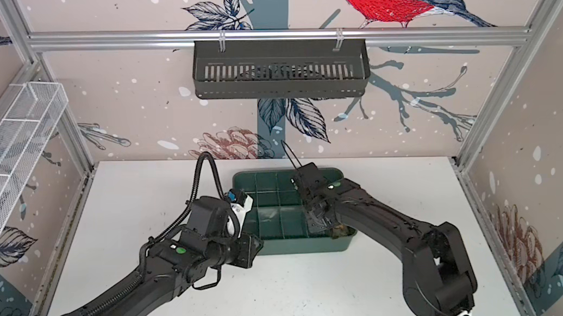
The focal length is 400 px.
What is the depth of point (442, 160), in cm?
122.5
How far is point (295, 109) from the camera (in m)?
1.135
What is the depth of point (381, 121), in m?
1.169
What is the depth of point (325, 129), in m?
1.194
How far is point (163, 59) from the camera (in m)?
1.016
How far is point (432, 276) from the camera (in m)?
0.567
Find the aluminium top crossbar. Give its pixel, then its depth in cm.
(324, 38), 92.2 cm
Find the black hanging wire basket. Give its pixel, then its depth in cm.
(229, 74), 106.8 cm
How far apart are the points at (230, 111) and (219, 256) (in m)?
0.568
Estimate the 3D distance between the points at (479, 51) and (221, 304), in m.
0.895
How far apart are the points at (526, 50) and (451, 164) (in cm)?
37.8
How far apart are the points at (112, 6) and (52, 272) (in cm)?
68.5
